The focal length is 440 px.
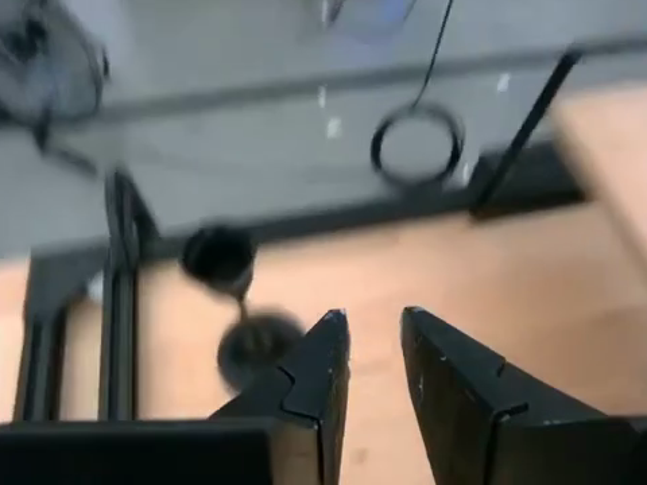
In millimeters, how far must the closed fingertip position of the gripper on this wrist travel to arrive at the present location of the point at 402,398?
227

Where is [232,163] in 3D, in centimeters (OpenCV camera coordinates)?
(-30.1, -26.0, 145.4)

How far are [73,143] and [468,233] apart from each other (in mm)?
1517

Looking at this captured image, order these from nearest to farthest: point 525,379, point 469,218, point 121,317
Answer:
point 525,379, point 121,317, point 469,218

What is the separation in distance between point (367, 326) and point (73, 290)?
0.22m

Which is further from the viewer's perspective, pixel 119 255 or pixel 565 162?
pixel 565 162

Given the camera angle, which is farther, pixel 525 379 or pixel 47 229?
pixel 47 229

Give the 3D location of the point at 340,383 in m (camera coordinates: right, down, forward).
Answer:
(0.003, 0.024, 0.075)

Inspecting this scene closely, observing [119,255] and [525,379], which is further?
[119,255]

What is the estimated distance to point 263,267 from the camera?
359 millimetres

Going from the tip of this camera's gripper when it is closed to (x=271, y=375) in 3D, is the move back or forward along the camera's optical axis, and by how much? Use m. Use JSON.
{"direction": "back", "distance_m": 0.038}

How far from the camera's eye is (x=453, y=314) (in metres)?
0.34

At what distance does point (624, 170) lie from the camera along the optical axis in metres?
0.23

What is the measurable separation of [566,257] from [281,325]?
249 mm

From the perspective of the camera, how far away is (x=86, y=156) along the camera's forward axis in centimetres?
146.6

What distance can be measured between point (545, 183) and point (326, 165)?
110.3cm

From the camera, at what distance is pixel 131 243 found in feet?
1.13

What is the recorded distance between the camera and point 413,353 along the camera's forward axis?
0.09 meters

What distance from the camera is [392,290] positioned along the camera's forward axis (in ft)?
1.16

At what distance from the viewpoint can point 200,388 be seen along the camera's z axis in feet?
1.02

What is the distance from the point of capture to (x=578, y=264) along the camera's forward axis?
36.6 centimetres

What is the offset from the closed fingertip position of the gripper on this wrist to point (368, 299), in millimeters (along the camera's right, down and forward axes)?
(24, 26, 239)

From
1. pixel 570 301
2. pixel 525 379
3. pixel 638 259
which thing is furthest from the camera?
pixel 570 301

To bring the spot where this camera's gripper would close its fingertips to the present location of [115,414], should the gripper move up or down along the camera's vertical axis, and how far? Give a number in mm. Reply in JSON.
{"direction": "down", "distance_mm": 93}

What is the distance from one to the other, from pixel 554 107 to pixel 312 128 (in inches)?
52.12

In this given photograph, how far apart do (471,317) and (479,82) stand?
1557mm

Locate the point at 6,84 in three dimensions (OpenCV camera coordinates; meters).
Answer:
(-0.944, -0.471, 1.306)
